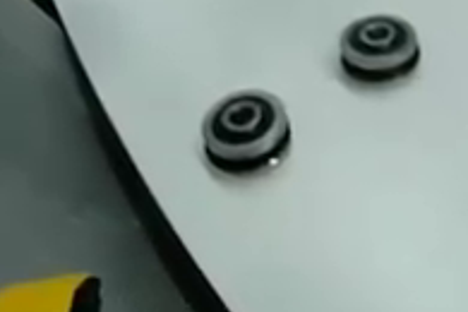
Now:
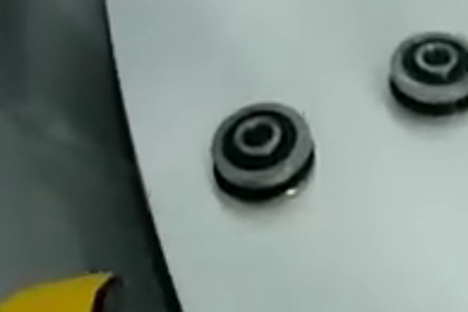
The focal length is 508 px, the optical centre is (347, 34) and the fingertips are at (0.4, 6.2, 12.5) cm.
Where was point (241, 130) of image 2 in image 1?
[227, 114]
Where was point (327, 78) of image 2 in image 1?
[285, 65]
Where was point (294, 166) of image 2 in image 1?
[274, 138]
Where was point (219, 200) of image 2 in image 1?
[211, 173]
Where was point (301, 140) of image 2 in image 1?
[278, 116]
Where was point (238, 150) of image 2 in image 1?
[226, 129]
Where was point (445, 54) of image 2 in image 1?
[384, 30]
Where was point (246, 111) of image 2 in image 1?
[228, 98]
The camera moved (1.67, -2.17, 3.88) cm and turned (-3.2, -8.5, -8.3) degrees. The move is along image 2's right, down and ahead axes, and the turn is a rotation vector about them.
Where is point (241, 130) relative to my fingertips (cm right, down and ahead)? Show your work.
Same point in image 1: (227, 114)
Lens distortion: small
Without the rotation = (227, 114) rotated by (3.2, 8.5, 8.3) degrees = (297, 71)
Shift in y = 71 - 130 = -59 px
Pixels from centre = 71 - 34 = 37 px
Depth = (focal length * move down - pixels from centre * move ahead) / shift = (508 * (-2.17) - 37 * 3.88) / (-59) = (-1102.36 - 143.56) / (-59) = -1245.92 / (-59) = 21.1 cm
Right of the camera: about -4.5 cm
Down from the camera: about 4.1 cm
From the fingertips = (right, down, depth) - fingertips = (-4.5, 4.1, 21.1) - (0.4, 6.2, 12.5) = (-4.9, -2.1, 8.6) cm
Between the fingers? no
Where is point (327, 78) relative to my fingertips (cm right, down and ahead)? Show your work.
Same point in image 1: (285, 65)
Lens distortion: small
Without the rotation = (285, 65) rotated by (3.2, 8.5, 8.3) degrees = (359, 33)
Shift in y = 33 - 78 = -45 px
Pixels from centre = 33 - 34 = -1 px
Depth = (focal length * move down - pixels from centre * move ahead) / shift = (508 * (-2.17) - (-1) * 3.88) / (-45) = (-1102.36 - (-3.88)) / (-45) = -1098.48 / (-45) = 24.4 cm
Right of the camera = (x - centre x) * depth / focal length = (327 - 347) * 24.4 / 508 = -1.0 cm
Down from the camera = (y - centre y) * depth / focal length = (78 - 34) * 24.4 / 508 = 2.1 cm
From the fingertips = (right, down, depth) - fingertips = (-1.0, 2.1, 24.4) - (0.4, 6.2, 12.5) = (-1.4, -4.1, 11.9) cm
Between the fingers? no
